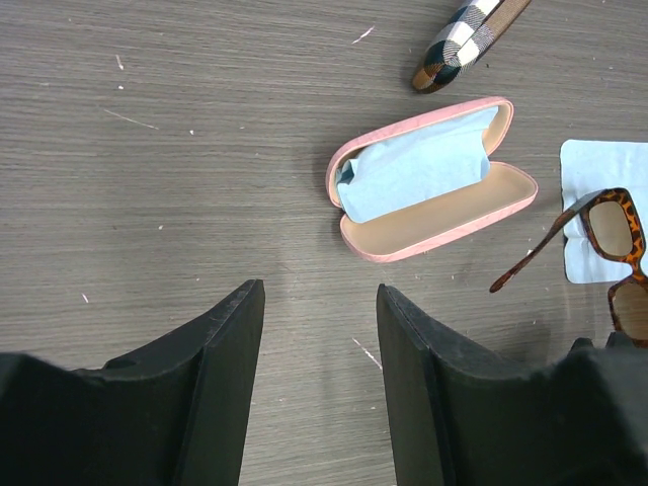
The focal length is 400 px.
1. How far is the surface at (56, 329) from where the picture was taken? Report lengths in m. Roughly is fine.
0.27 meters
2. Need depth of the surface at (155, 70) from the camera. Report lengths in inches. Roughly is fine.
11 inches
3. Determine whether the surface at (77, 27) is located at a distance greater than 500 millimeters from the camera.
No
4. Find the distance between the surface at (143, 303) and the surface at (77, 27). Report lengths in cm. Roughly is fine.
20 centimeters
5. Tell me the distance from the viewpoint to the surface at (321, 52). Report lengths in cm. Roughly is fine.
31 centimeters
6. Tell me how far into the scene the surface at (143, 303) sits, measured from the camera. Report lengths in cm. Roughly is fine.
28 centimeters
